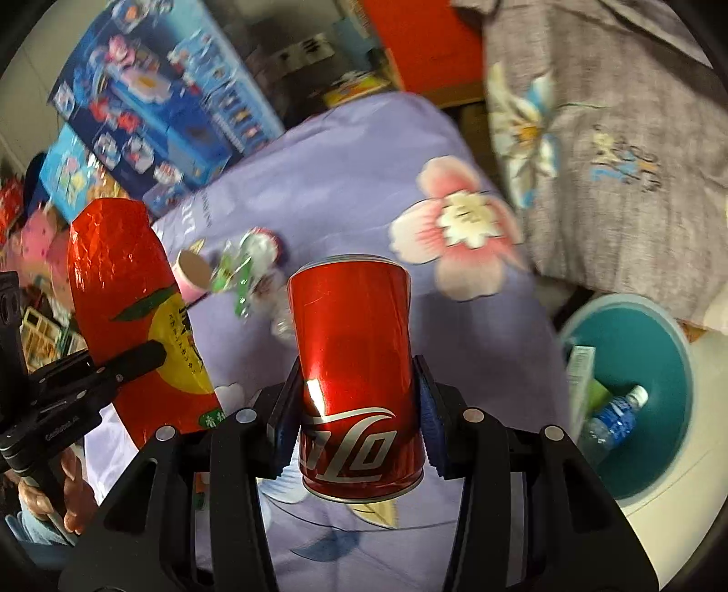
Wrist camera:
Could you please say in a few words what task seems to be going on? Picking up items with grippers
Can you estimate how wide the red cola can at column 355, row 364 actually is, in centimeters? 4.2
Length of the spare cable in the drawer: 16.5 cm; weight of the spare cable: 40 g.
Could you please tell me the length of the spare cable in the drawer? 16.5 cm
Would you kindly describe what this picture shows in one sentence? A black gripper holds a red soda can above a purple floral cloth, while another gripper at the left holds a red package and a teal bin with a bottle in it stands at the right.
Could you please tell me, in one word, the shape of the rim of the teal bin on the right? Round
